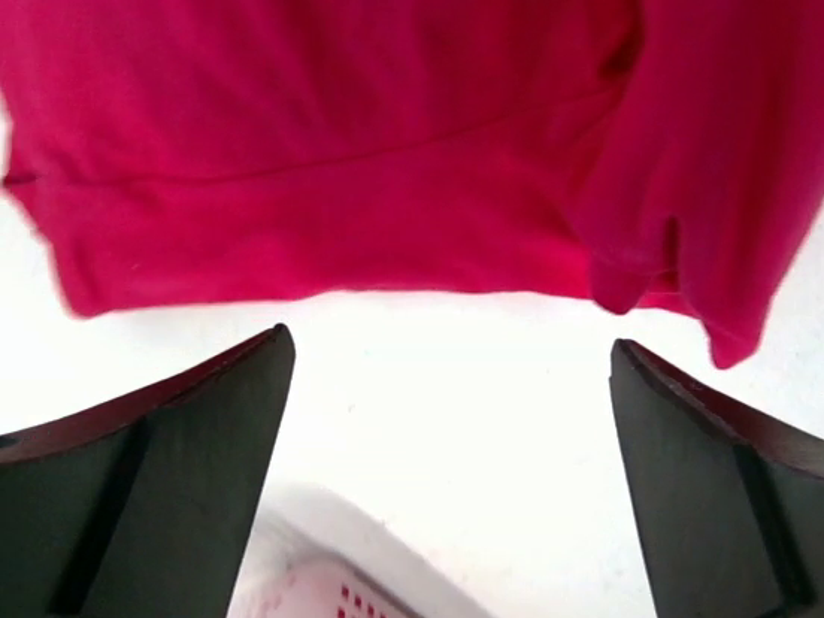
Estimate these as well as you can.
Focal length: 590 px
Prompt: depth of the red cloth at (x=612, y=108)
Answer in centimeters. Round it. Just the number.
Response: 19

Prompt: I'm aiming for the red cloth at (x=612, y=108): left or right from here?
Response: right

